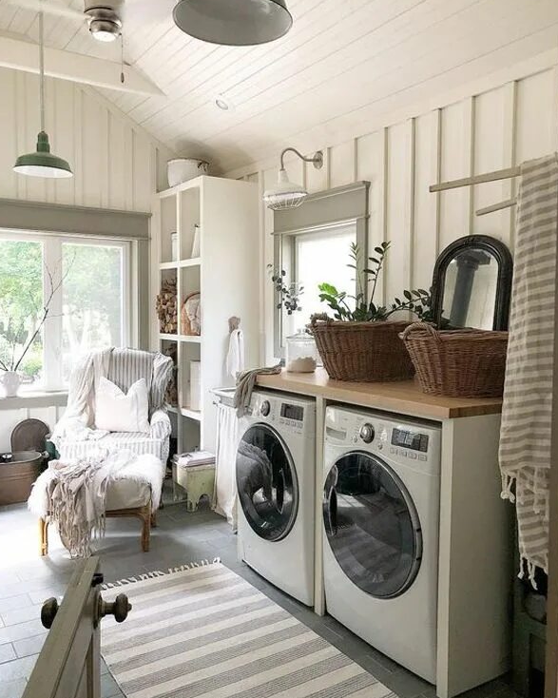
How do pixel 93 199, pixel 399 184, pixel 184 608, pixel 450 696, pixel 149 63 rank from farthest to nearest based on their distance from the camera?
pixel 93 199
pixel 149 63
pixel 399 184
pixel 184 608
pixel 450 696

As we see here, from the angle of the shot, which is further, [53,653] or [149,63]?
[149,63]

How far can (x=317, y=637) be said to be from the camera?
2449mm

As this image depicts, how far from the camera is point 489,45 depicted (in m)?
2.55

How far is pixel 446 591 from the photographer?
2.03 metres

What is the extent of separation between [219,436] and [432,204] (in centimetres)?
187

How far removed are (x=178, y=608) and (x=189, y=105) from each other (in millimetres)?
3057

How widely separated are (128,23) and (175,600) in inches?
112

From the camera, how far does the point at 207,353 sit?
13.9 feet

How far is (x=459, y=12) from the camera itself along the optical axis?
245 centimetres

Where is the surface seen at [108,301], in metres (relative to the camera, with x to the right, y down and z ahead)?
(-1.35, -0.37, 4.85)

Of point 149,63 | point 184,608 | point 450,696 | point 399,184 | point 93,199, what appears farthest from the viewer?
point 93,199

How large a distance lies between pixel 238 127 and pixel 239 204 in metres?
0.52

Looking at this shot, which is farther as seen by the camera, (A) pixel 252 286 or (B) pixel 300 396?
(A) pixel 252 286

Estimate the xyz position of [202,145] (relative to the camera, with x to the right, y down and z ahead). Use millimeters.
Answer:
(-566, -1492, 4488)

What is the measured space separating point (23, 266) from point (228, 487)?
2.24 metres

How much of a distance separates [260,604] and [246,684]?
0.58 metres

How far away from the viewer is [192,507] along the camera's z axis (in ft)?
12.8

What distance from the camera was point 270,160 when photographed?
4142 millimetres

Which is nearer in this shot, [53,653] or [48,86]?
[53,653]

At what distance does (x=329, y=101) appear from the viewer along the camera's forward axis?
3.37m

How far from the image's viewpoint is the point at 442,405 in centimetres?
202

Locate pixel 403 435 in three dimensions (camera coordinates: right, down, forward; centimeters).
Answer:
(44, 30, 215)
